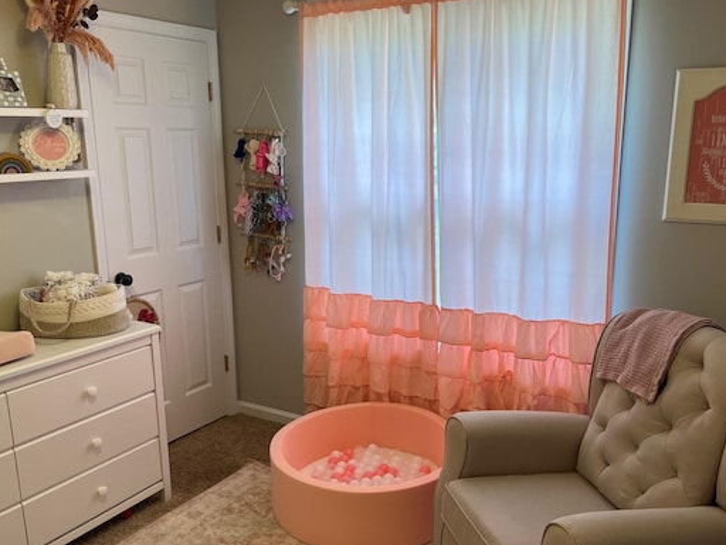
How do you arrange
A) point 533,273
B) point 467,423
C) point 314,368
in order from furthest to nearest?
1. point 314,368
2. point 533,273
3. point 467,423

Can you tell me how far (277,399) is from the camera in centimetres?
374

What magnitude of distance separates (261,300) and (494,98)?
172 centimetres

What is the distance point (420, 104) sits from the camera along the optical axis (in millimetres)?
2851

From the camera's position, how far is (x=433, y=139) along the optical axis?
2833mm

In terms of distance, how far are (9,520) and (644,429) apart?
7.26ft

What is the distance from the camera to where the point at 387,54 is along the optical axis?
2.88m

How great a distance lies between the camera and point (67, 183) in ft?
9.54

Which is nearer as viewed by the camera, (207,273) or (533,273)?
(533,273)

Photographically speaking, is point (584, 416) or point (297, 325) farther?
point (297, 325)

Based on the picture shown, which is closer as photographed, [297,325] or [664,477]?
[664,477]

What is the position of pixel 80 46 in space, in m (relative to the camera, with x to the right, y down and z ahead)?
(-1.17, -0.94, 2.79)

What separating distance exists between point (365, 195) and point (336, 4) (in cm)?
85

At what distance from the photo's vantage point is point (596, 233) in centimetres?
255

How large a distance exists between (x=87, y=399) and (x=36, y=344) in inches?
11.4

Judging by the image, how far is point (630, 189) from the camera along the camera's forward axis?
254 cm

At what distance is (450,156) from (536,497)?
4.66ft

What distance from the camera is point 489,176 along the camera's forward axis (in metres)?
2.71

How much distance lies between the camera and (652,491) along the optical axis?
1978mm

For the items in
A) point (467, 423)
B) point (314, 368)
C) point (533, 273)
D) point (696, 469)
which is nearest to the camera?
point (696, 469)

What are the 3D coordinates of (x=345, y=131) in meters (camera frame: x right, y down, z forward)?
(-0.08, -0.65, 3.04)

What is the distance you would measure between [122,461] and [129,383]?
0.33 metres

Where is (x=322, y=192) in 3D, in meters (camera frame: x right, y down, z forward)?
(-0.19, -0.39, 3.19)
